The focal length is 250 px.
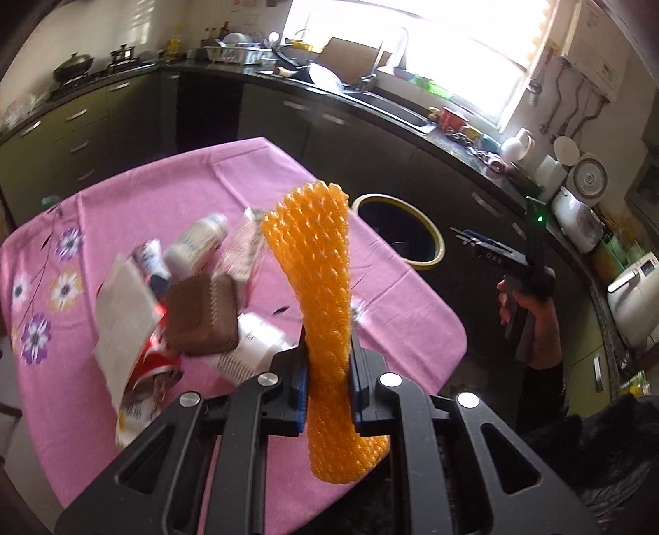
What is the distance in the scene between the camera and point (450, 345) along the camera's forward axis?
1.050 ft

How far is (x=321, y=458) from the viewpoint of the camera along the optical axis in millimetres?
87

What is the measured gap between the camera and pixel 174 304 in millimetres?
185

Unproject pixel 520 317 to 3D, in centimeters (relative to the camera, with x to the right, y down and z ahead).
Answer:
(27.1, 6.6, 27.4)

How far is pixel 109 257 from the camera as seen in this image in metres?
0.252

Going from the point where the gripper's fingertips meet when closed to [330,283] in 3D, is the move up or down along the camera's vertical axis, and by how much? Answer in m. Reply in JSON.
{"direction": "up", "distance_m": 0.030}

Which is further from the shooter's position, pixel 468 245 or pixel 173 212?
pixel 173 212

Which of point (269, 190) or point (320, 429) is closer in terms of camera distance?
point (320, 429)

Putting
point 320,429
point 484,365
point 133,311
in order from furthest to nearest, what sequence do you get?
point 484,365 → point 133,311 → point 320,429

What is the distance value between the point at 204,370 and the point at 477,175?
0.875 meters

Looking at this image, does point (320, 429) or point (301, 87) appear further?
point (301, 87)

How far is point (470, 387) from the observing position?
101.5 centimetres

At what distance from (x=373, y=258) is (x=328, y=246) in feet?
1.009

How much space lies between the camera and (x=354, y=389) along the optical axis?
7.4 cm

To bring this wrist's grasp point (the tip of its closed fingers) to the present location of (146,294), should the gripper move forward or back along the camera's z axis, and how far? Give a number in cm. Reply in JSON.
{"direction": "forward", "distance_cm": 3.2}

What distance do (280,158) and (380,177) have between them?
0.505 m

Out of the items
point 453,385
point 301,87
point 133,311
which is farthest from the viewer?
point 453,385

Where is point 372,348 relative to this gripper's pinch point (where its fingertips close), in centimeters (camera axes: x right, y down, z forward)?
(5.5, 5.9, 15.8)

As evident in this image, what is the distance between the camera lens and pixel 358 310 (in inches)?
12.51

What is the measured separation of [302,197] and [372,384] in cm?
7.0

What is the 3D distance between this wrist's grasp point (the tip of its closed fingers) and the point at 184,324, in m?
0.122

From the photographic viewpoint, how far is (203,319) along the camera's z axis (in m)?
0.171

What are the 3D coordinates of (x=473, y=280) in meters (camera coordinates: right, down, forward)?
(0.602, 0.042, 0.920)

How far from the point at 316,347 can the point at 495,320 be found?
3.904 feet

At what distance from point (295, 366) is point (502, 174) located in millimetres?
1170

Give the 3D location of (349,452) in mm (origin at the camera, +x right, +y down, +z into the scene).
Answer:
(9, 76, 85)

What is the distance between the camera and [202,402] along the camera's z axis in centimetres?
6.0
